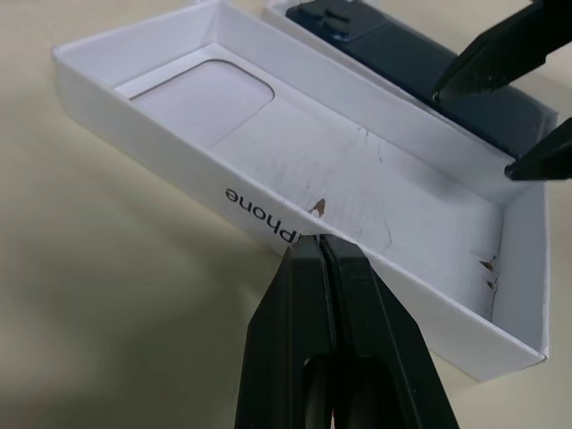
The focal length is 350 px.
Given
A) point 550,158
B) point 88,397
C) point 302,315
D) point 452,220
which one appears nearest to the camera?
point 302,315

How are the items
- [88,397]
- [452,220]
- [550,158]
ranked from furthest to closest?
1. [452,220]
2. [550,158]
3. [88,397]

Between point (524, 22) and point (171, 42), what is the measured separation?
0.527 feet

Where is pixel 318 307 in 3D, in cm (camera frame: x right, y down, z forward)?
(0.6, 1.7, 6.3)

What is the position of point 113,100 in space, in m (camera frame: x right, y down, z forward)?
(-0.057, -0.038, 0.115)

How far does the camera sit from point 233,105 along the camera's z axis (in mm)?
178

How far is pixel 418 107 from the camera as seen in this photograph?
180mm

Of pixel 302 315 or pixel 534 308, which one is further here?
pixel 534 308

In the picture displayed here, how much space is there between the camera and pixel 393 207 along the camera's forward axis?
0.163 meters

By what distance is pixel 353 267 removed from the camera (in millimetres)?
74

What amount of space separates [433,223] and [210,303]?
0.108 m

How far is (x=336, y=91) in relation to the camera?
0.618ft

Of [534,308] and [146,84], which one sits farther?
[146,84]

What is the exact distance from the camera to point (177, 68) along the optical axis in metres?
0.173

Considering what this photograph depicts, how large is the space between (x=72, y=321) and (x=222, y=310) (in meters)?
0.043

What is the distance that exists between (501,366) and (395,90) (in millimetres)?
142

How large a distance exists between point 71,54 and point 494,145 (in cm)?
20.8

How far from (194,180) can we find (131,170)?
3.0cm

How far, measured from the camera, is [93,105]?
0.123m

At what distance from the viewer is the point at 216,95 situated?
0.178 meters

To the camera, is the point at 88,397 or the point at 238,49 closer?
the point at 88,397

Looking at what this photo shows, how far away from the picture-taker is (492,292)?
0.471 ft

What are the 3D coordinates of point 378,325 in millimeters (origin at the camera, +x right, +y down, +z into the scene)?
(16, 19, 61)
